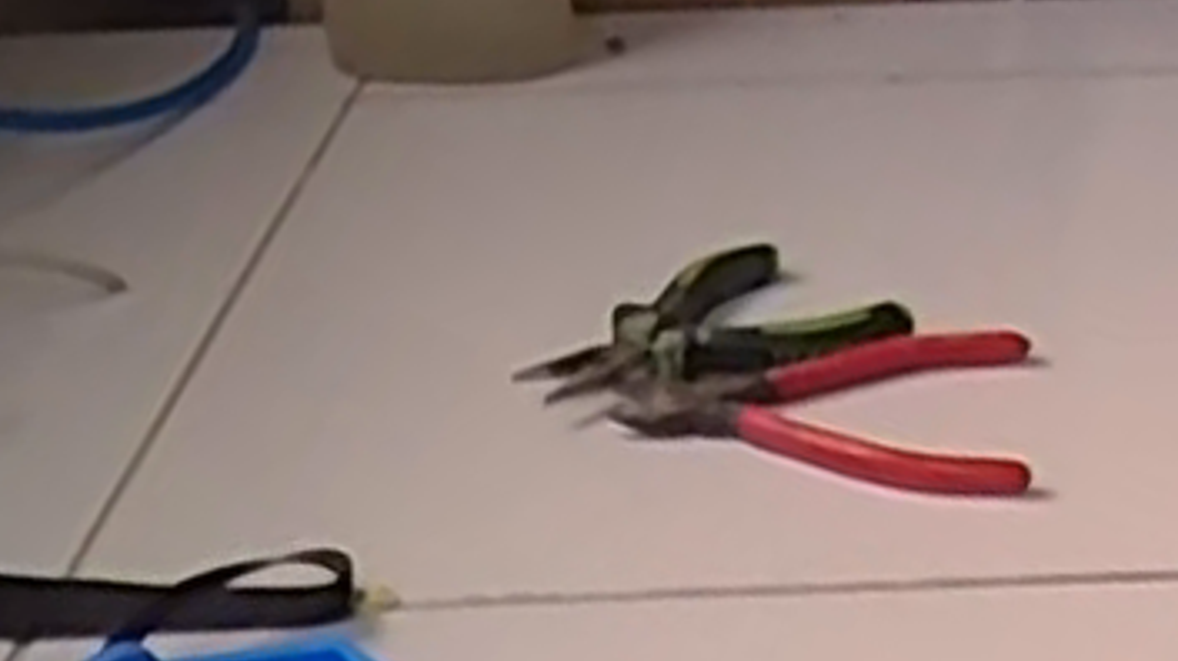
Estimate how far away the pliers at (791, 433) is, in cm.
60.8
